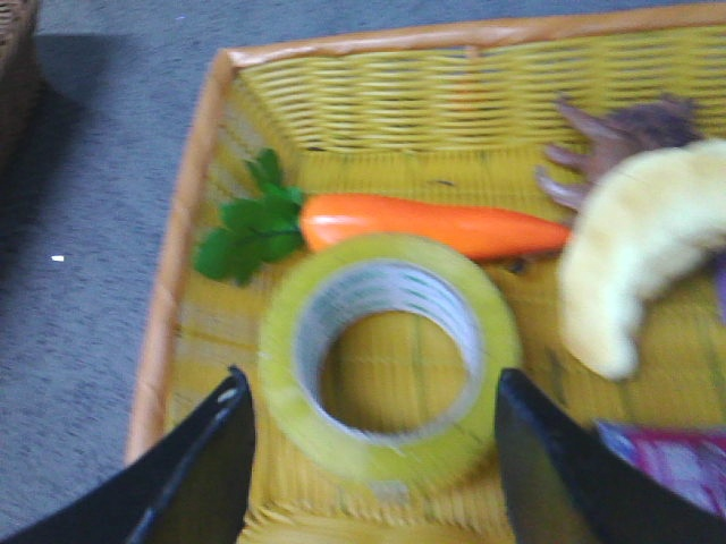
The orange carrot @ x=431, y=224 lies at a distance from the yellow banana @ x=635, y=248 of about 96mm.
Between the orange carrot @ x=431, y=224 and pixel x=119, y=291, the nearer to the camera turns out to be the orange carrot @ x=431, y=224.
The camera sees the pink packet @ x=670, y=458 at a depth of 207mm.
